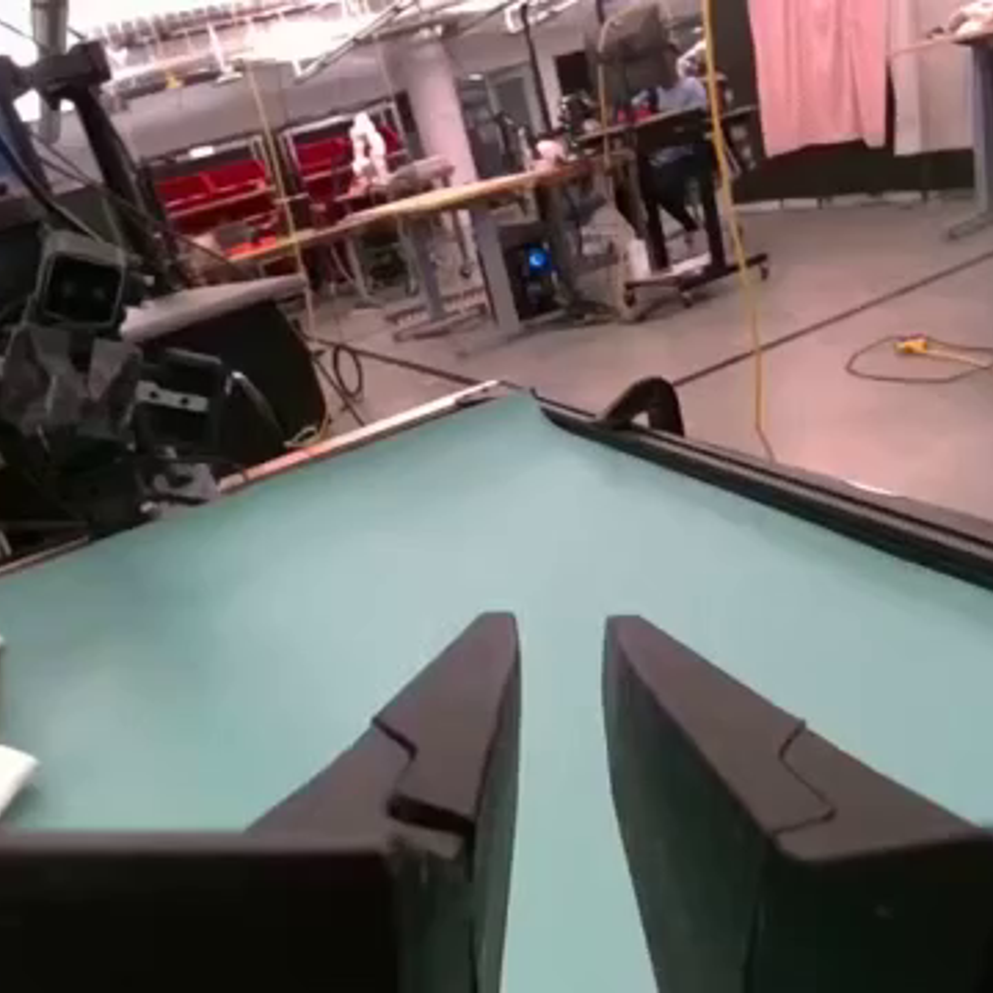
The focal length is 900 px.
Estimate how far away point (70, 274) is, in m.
0.542
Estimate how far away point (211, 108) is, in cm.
397.5
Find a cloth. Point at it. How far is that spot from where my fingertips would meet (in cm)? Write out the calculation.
Where the fingertips would meet: at (564, 654), depth ≈ 10.9 cm
Cloth: at (809, 78), depth ≈ 436.0 cm
Ahead = object depth − fingertip depth = 436.0 − 10.9 = 425.1 cm
Right of the fingertips ≈ 161.5 cm
Down from the fingertips ≈ -209.0 cm
Straight-line distance = √(ahead² + right² + down²) = √(425.1² + 161.5² + (-209.0)²) = 500.5 cm
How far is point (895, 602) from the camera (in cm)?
39.0
